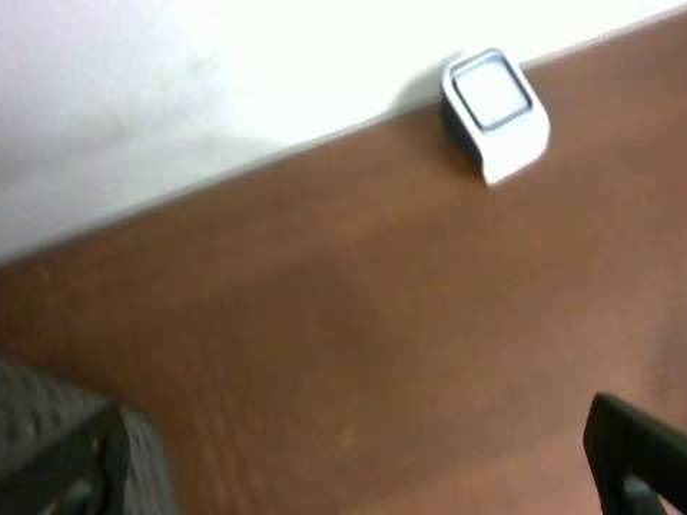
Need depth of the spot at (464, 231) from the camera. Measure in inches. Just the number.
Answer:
21.5
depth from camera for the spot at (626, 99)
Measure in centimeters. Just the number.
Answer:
57.9
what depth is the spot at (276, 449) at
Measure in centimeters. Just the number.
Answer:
48.7
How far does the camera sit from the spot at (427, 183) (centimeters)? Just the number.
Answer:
57.8
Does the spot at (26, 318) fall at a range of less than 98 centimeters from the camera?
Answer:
Yep
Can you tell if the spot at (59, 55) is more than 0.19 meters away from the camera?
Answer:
Yep
